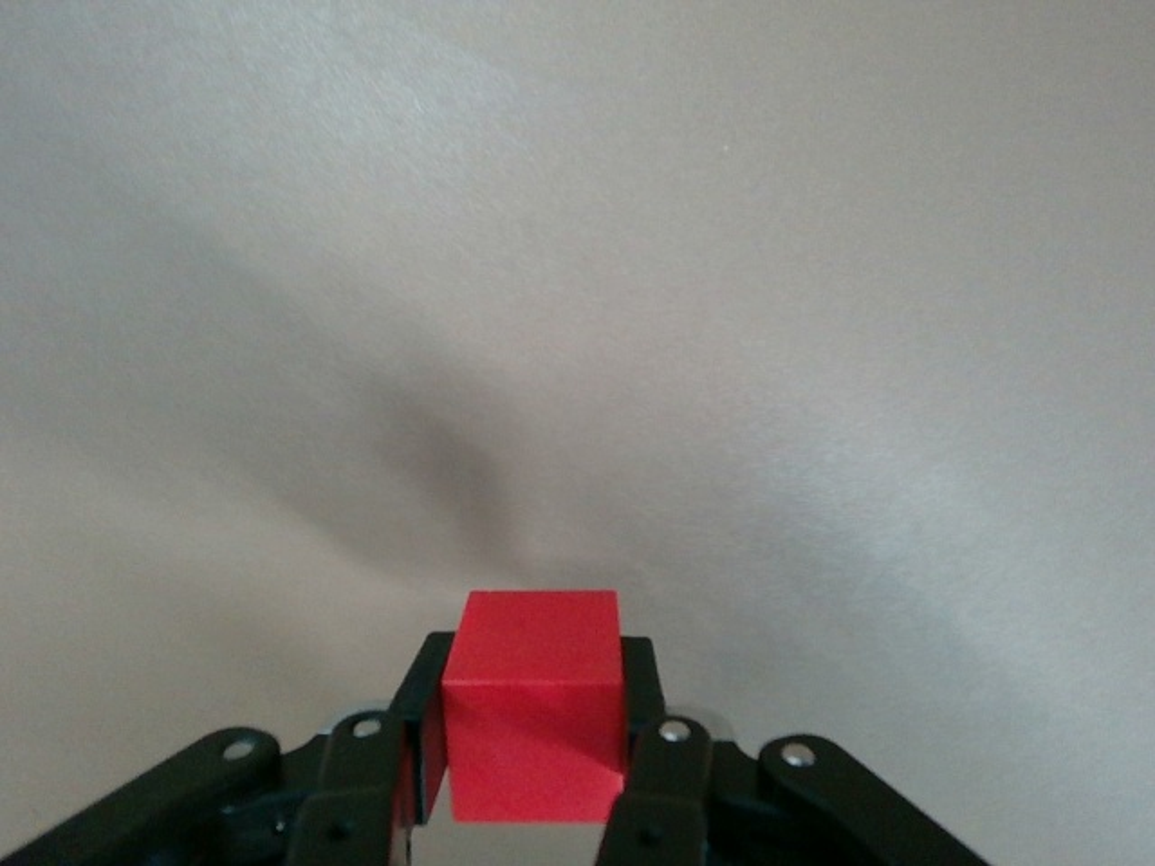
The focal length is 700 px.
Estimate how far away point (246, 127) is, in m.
0.19
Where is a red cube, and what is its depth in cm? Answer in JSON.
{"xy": [531, 684], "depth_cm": 13.2}
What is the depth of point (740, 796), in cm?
10.8
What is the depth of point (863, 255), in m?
0.20
